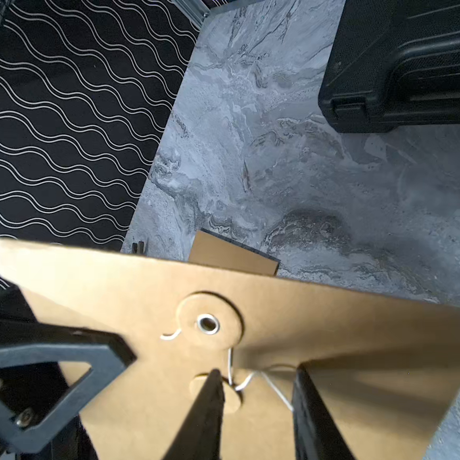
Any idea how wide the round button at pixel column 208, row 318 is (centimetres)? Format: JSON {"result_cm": 2.3}
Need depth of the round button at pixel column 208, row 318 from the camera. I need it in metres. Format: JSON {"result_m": 0.089}
